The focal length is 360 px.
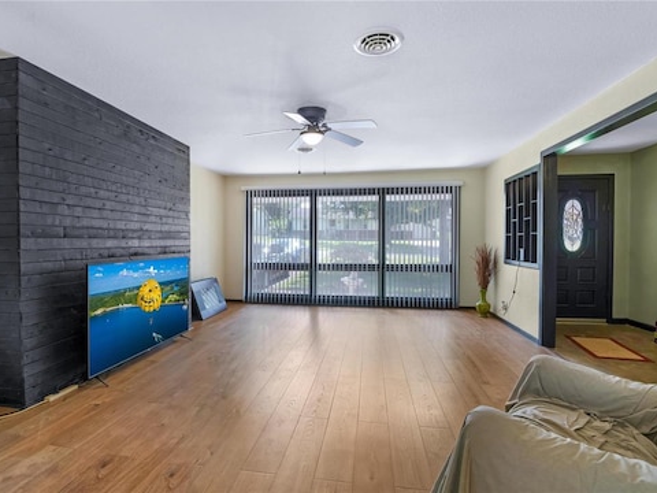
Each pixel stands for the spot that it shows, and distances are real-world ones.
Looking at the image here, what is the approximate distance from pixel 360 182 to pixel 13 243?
516 cm

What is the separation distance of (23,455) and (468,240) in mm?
6319

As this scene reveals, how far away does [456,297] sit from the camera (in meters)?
6.48

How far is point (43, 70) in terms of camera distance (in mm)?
2598

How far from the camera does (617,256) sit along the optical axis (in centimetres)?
557

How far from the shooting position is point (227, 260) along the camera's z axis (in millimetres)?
6968

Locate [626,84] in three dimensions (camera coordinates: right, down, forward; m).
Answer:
(2.30, -1.26, 2.89)

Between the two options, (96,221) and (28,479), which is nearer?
(28,479)

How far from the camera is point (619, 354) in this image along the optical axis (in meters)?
4.09

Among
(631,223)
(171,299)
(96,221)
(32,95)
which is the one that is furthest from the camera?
(631,223)

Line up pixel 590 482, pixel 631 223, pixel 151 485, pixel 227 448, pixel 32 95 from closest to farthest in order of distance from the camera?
pixel 590 482 < pixel 151 485 < pixel 227 448 < pixel 32 95 < pixel 631 223

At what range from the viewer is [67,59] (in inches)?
96.8

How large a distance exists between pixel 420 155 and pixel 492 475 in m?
4.76

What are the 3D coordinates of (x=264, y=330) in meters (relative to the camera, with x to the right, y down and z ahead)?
(-0.88, 1.14, 4.80)

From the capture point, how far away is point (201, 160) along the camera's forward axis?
18.2ft

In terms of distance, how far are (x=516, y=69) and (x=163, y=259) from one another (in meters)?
3.65

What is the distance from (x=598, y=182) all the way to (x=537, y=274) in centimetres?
231

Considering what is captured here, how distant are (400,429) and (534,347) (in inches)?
107

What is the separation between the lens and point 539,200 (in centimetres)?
430

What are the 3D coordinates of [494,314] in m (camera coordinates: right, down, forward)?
(2.65, 1.09, 5.88)

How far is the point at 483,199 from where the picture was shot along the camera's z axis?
6.42m

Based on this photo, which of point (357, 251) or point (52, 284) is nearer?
point (52, 284)

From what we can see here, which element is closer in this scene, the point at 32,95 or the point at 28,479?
the point at 28,479
